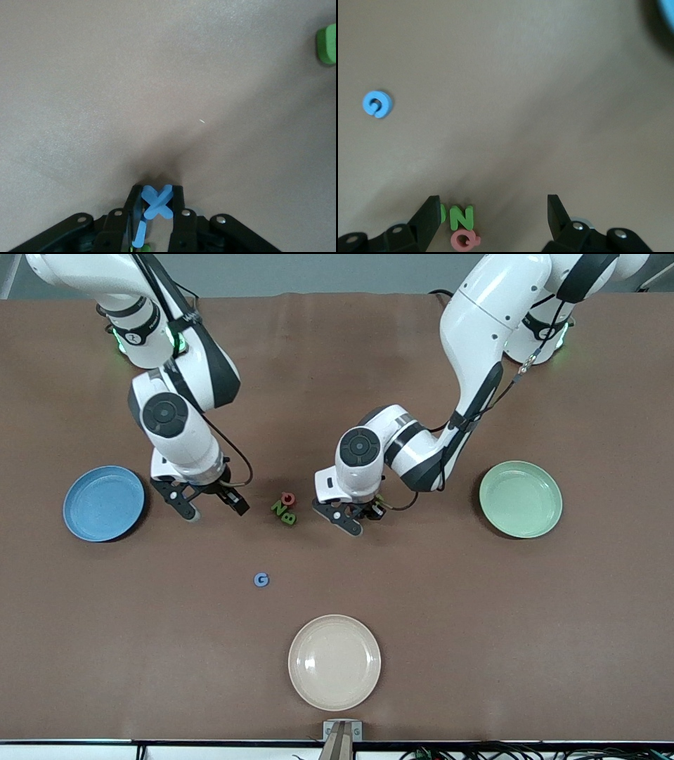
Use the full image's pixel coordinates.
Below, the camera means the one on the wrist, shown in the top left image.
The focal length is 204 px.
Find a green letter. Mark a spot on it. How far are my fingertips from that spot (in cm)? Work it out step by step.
Where the fingertips would meet: at (156, 205), depth ≈ 16.4 cm
Green letter: at (326, 45), depth ≈ 13.1 cm
Forward = object depth - fingertip depth = 13.1 - 16.4 = -3.3 cm
Right of the fingertips ≈ 11.2 cm
Down from the fingertips ≈ -11.6 cm
Straight-line distance = √(forward² + right² + down²) = √((-3.3)² + 11.2² + (-11.6)²) = 16.5 cm
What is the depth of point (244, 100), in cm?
14.4
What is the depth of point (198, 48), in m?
0.138
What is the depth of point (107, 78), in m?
0.142
